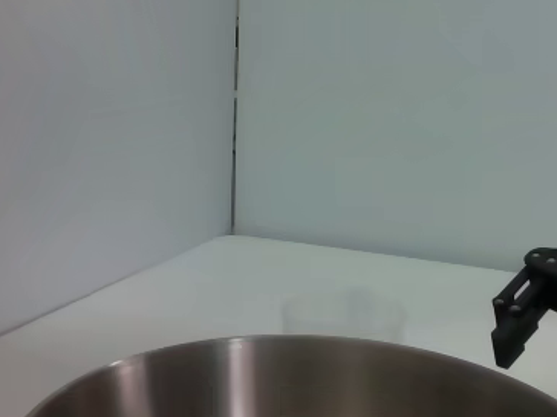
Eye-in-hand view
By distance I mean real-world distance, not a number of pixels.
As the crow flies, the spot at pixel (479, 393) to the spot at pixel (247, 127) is six hundred eleven millimetres.
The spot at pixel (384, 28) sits nine hundred eight millimetres from the camera.
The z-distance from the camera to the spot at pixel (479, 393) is four hundred ten millimetres.
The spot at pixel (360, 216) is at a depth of nine hundred fifty-three millimetres.
